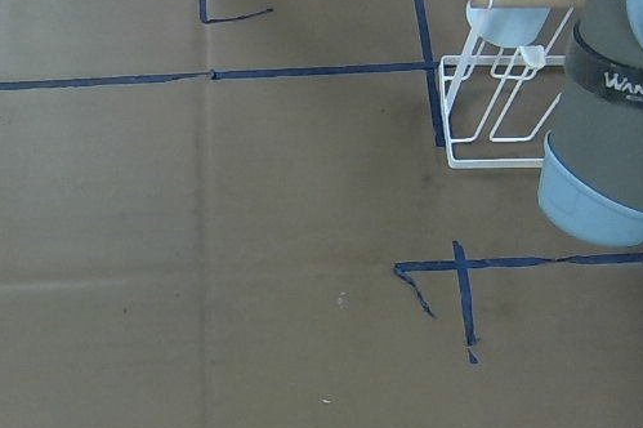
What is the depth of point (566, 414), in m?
0.806
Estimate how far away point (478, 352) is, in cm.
83.7
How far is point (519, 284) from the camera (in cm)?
86.5
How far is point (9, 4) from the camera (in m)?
1.041
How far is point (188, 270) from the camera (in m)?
0.890
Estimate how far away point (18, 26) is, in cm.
102.9
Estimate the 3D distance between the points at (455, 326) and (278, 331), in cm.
16.6
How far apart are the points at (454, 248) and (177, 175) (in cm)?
28.9
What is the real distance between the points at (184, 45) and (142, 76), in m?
0.060
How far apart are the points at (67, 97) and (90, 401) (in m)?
0.347
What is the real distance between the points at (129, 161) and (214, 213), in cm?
11.0
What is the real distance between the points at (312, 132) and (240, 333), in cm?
23.8
